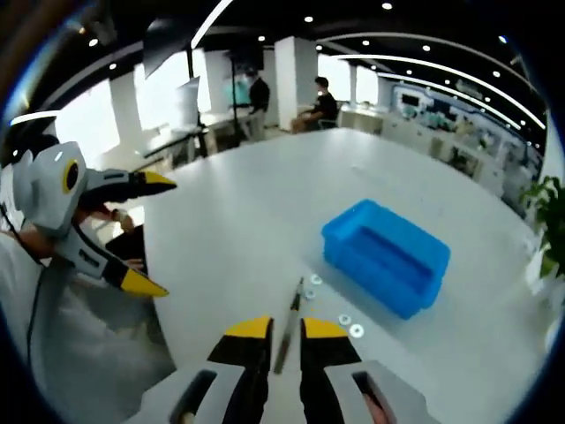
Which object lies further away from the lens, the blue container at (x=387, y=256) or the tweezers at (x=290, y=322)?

The blue container lies farther out.

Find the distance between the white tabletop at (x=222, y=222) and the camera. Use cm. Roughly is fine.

Its depth is about 34 cm.

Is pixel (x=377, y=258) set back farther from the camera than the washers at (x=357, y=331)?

yes

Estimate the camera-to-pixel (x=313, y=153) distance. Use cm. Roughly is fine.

About 62 cm from the camera.

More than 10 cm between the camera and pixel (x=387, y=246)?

yes

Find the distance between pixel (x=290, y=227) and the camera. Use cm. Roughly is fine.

Approximately 32 cm.

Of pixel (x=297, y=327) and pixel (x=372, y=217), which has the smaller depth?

Looks like pixel (x=297, y=327).

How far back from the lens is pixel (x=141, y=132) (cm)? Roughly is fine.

Depth: 231 cm.

